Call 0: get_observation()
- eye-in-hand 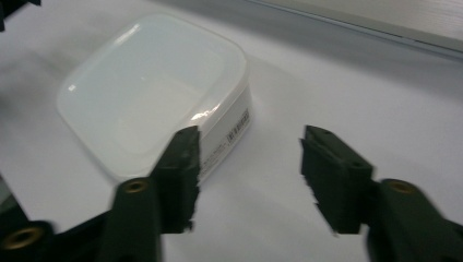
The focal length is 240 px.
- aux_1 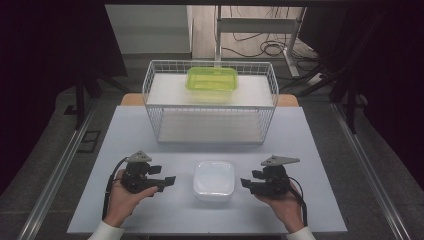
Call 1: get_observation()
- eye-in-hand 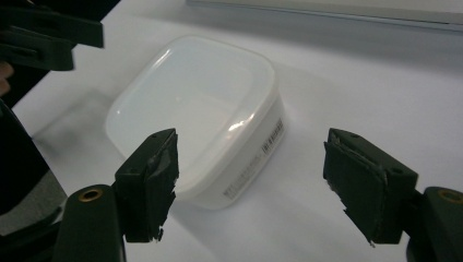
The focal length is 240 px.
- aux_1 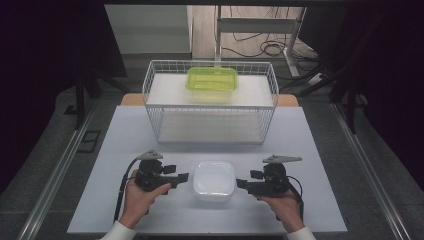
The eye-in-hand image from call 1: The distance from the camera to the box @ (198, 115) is 6.2 in.
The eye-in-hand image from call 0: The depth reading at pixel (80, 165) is 8.7 in.
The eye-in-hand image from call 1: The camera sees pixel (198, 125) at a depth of 6.0 in.
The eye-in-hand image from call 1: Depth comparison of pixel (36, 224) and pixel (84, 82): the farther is pixel (36, 224).
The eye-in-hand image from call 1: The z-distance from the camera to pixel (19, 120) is 15.6 in.
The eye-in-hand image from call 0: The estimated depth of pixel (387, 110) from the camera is 7.2 in.
